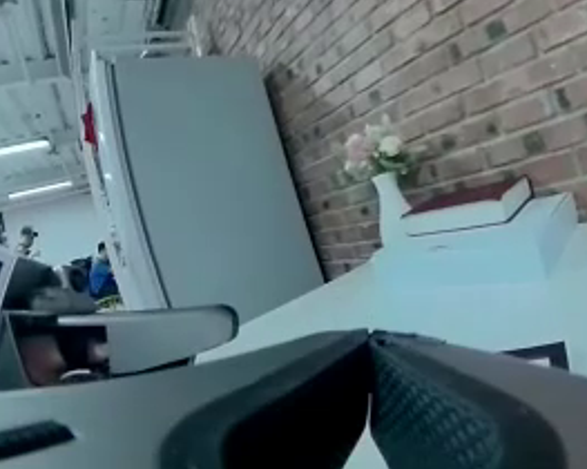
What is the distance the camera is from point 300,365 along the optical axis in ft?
0.299

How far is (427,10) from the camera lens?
59.0 centimetres

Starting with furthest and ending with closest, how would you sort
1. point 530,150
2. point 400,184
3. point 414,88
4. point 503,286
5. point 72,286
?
1. point 400,184
2. point 414,88
3. point 530,150
4. point 503,286
5. point 72,286

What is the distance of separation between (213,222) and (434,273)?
696 millimetres

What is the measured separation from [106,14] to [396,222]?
2.585m

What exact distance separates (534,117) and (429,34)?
0.303m

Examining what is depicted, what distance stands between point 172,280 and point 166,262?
0.172 feet

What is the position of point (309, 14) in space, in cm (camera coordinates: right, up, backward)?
(2.7, 69.1, -92.3)

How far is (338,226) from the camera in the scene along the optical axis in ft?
3.774

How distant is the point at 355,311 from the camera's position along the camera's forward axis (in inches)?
22.72

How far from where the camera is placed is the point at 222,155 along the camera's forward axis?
1.054 m

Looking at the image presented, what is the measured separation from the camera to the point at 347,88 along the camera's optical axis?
2.920 ft

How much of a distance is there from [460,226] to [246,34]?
4.040 ft

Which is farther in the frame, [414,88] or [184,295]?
[184,295]

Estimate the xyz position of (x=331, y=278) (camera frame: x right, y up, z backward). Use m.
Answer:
(0.141, -0.168, -1.295)

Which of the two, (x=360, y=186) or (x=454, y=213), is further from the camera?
(x=360, y=186)

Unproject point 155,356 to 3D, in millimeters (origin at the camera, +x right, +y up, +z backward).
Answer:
(-82, -73, -200)

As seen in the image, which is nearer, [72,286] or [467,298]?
[72,286]

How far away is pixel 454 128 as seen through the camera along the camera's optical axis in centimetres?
65.3

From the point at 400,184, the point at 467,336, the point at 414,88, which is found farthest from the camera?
the point at 400,184

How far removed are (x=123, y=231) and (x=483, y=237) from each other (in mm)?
904

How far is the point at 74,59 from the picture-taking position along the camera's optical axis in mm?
1320

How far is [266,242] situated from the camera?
3.641 feet
